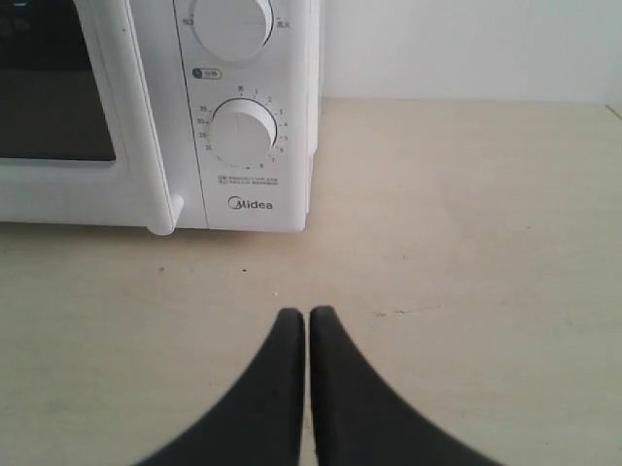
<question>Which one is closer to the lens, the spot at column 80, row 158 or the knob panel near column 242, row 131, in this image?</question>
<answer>The knob panel near column 242, row 131</answer>
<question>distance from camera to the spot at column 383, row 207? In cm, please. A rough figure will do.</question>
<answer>47 cm</answer>
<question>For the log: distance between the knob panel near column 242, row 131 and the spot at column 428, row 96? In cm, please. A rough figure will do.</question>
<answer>42 cm</answer>
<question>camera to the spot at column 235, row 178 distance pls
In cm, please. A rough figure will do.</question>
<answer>37 cm</answer>
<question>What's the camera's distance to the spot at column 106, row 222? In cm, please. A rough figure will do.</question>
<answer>40 cm</answer>
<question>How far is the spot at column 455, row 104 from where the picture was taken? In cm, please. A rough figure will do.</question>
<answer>67 cm</answer>
